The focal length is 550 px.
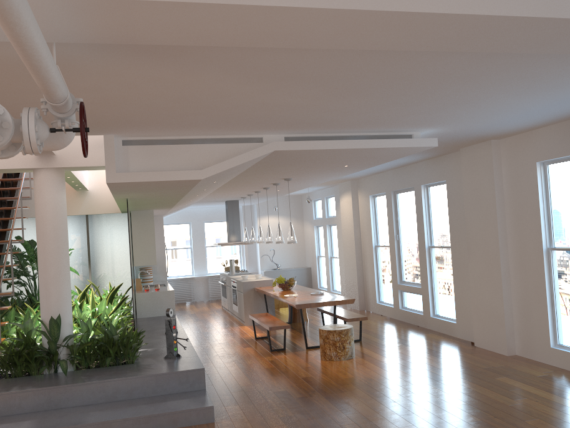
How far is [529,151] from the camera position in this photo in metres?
6.52

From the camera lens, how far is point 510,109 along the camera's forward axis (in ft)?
16.8

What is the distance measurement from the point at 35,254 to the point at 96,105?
19.5 ft

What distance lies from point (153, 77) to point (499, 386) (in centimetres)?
459

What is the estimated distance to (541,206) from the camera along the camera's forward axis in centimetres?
641

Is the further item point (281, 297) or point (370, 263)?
point (370, 263)

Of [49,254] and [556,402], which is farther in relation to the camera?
[49,254]

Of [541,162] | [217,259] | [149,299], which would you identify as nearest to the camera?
[541,162]

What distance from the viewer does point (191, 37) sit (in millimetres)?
2529

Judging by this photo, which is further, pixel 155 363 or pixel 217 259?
pixel 217 259

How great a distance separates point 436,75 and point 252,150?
7.06ft

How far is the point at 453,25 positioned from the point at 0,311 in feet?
24.9

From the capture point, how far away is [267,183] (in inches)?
352

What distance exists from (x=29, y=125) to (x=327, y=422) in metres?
3.66

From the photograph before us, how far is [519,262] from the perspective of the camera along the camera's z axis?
6793mm

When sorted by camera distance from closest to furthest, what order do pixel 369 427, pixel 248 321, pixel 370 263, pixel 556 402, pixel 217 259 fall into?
1. pixel 369 427
2. pixel 556 402
3. pixel 248 321
4. pixel 370 263
5. pixel 217 259

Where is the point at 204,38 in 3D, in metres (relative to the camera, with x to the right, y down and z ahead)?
(-0.37, -0.81, 2.56)

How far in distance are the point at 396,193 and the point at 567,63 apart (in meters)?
6.33

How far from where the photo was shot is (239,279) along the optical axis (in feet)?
36.0

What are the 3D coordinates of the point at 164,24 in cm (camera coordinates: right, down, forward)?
(-51, -81, 235)

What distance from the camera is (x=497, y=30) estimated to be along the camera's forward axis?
2.71 metres

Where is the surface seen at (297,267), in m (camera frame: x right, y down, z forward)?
(0.35, 1.47, 15.22)

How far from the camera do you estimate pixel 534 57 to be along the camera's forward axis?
138 inches
